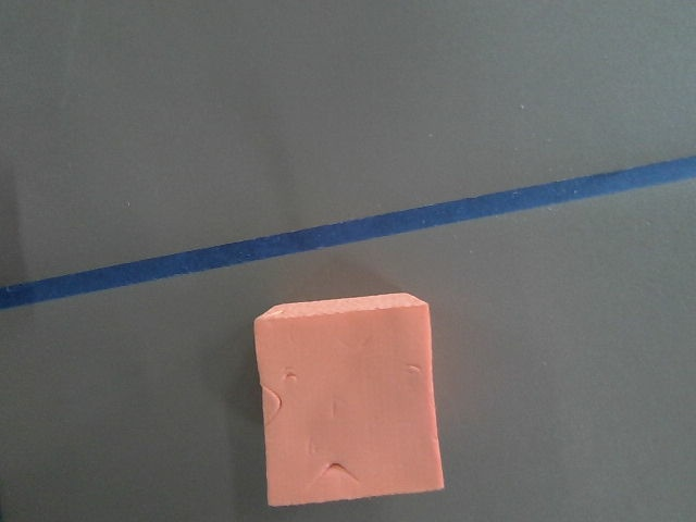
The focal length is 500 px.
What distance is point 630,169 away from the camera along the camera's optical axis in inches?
8.96

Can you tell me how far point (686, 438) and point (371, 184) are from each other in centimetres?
18.3

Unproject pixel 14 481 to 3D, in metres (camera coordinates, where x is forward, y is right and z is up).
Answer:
(0.226, -0.150, -0.098)

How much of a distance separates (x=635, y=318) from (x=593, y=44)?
0.125 m

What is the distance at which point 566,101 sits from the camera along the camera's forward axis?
0.228m

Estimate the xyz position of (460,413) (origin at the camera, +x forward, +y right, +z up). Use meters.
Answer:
(0.226, 0.050, -0.068)

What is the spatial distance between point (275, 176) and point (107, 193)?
76mm

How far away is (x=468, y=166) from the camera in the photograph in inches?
8.95

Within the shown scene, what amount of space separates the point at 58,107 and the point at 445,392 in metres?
0.216

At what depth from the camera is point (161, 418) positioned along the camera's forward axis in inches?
8.89

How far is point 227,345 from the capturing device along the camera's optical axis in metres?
0.226

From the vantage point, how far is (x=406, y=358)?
16.7 cm

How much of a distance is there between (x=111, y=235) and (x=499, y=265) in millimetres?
175

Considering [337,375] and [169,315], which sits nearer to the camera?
[337,375]

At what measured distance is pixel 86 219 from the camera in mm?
227

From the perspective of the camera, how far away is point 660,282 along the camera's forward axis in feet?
0.746

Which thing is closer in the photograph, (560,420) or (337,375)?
(337,375)

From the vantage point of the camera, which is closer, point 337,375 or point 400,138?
point 337,375

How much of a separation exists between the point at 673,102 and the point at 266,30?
0.187 m

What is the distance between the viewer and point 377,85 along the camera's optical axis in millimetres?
227

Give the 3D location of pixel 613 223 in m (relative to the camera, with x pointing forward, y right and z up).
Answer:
(0.227, 0.120, 0.018)
